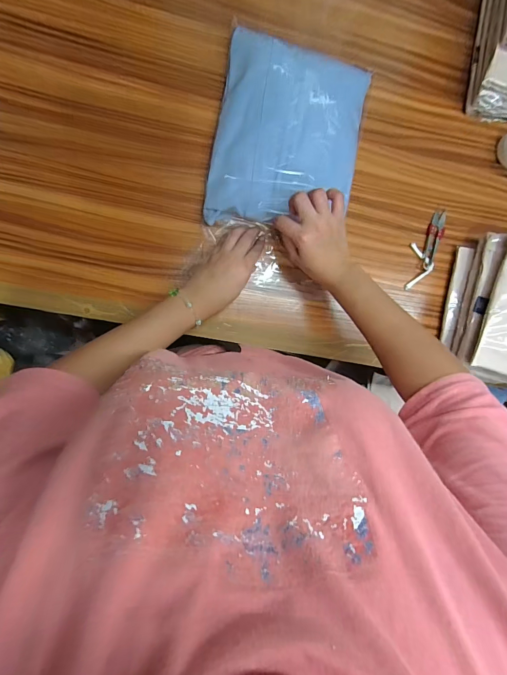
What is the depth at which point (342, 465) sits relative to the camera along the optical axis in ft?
0.683

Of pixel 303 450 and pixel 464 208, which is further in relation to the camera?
pixel 464 208

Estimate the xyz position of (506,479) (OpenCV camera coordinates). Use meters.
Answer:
(0.186, 0.105, 0.248)

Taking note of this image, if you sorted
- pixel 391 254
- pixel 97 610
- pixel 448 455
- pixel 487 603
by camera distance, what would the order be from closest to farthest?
pixel 97 610, pixel 487 603, pixel 448 455, pixel 391 254

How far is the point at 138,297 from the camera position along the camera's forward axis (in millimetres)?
488

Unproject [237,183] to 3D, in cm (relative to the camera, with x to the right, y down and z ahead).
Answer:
(-2.2, -21.4, 46.8)

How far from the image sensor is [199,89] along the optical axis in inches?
18.96

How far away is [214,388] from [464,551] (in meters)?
0.170

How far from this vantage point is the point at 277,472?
20.8 centimetres

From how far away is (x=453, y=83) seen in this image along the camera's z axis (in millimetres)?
531

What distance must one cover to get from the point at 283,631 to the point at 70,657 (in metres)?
0.078

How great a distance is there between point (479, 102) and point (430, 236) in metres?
0.199

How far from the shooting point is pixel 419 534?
177mm

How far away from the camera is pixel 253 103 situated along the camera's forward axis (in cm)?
45.8

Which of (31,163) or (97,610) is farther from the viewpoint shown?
(31,163)

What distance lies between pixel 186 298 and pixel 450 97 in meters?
0.528

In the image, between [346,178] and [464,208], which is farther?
[464,208]

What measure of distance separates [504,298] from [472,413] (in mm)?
251

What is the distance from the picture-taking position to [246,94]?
18.07 inches

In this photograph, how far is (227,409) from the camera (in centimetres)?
23.4

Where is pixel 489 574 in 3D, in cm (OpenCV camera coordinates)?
(11.4, 11.5, 16.3)

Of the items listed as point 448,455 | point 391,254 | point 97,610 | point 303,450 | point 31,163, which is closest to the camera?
point 97,610

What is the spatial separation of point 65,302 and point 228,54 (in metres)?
0.414
